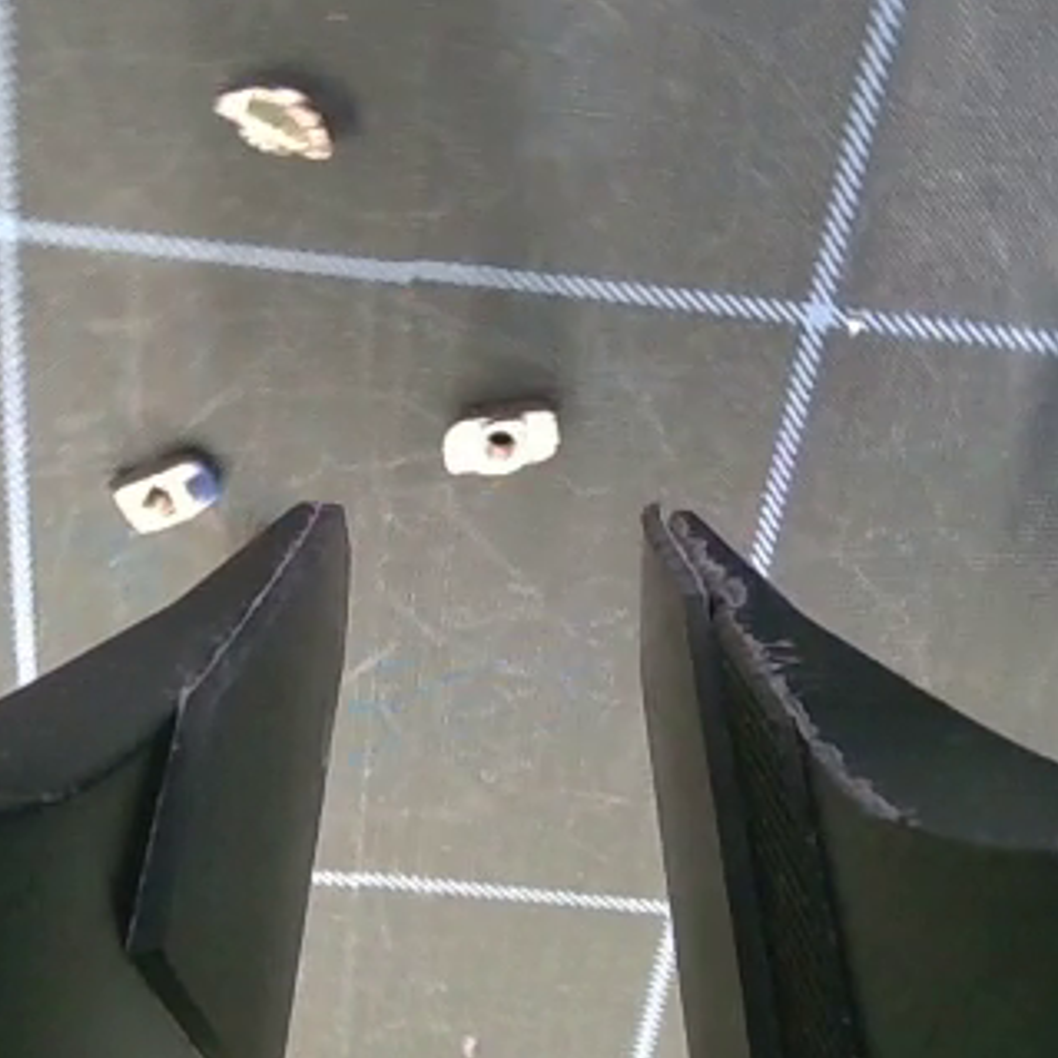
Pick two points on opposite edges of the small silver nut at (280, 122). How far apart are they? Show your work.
Real span ≈ 1.1 cm
Edges: (233, 122), (326, 122)
Apparent span = 326 - 233 = 93 px
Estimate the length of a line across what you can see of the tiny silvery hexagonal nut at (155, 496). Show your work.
Real span ≈ 1.4 cm
Edges: (121, 508), (218, 476)
Apparent span = √((218 - 121)² + (508 - 476)²) = 102 px
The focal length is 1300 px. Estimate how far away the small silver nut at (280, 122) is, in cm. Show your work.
Distance from the camera = focal length × real span / apparent span = 1300 × 1.1 / 93 = 15.4 cm
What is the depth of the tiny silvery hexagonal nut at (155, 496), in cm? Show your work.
Distance from the camera = focal length × real span / apparent span = 1300 × 1.4 / 102 = 17.8 cm
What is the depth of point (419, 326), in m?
0.175
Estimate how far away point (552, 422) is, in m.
0.176
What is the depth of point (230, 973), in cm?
9.2
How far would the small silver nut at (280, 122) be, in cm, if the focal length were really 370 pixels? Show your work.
Distance from the camera = focal length × real span / apparent span = 370 × 1.1 / 93 = 4.4 cm
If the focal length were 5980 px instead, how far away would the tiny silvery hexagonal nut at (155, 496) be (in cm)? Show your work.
Distance from the camera = focal length × real span / apparent span = 5980 × 1.4 / 102 = 82.1 cm
